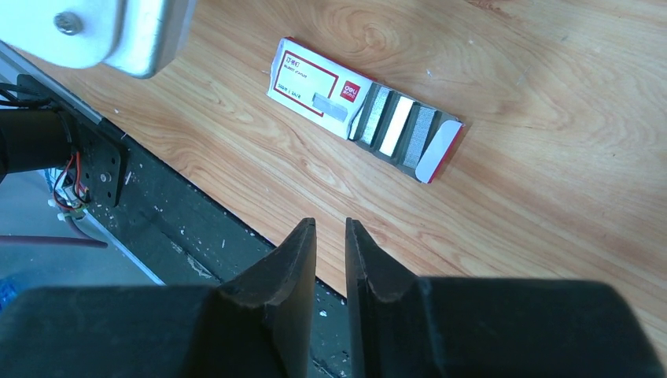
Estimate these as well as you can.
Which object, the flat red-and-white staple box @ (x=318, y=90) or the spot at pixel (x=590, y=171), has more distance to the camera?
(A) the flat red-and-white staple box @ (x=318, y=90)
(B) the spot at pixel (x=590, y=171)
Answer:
(A)
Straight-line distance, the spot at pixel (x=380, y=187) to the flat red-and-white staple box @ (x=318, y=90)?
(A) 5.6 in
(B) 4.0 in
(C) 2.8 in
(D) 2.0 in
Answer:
(C)
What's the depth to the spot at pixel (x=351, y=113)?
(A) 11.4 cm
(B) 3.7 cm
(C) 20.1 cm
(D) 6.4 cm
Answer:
(C)
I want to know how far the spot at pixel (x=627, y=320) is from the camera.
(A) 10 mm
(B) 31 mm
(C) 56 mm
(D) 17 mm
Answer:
(B)
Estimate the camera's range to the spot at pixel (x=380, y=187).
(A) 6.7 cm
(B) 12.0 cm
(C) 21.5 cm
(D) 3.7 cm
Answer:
(C)
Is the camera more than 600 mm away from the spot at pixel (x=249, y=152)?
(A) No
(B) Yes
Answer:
(A)
